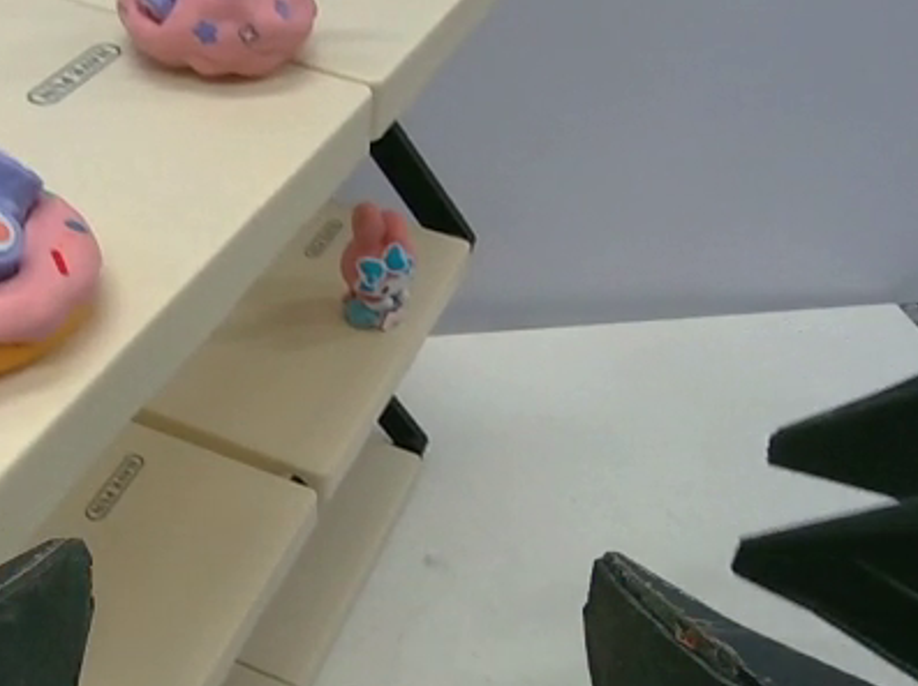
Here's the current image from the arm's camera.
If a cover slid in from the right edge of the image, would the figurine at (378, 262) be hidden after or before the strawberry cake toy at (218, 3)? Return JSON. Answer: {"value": "before"}
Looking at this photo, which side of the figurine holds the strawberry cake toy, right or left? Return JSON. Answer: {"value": "left"}
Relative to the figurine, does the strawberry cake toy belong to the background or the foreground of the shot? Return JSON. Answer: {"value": "the foreground"}
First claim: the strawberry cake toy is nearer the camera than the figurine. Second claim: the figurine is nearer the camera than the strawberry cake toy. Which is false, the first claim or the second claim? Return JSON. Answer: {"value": "the second claim"}
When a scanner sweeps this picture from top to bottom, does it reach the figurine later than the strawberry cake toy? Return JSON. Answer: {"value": "yes"}
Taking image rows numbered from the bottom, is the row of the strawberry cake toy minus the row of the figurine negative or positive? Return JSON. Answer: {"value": "positive"}
